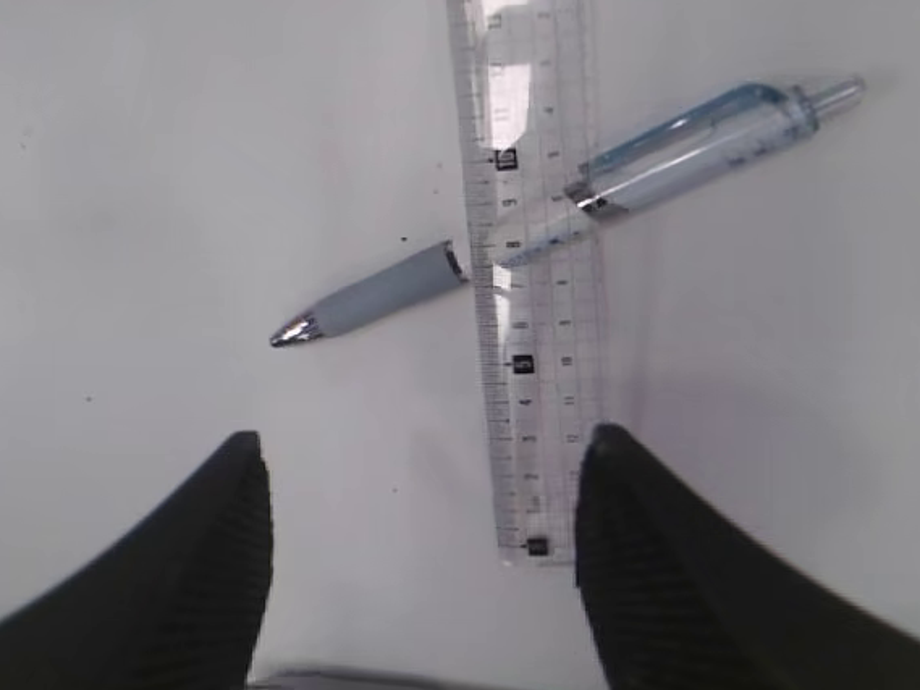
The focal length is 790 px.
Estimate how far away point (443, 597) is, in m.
0.212
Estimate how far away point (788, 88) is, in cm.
17.4
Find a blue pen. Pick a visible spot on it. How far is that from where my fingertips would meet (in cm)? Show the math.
Where the fingertips would meet: at (419, 451), depth ≈ 12.1 cm
Blue pen: at (755, 120), depth ≈ 17.1 cm
Forward = object depth - fingertip depth = 17.1 - 12.1 = 5.0 cm
Right of the fingertips ≈ 7.2 cm
Down from the fingertips ≈ -6.1 cm
Total distance = √(forward² + right² + down²) = √(5.0² + 7.2² + (-6.1)²) = 10.7 cm
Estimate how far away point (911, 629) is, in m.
0.184
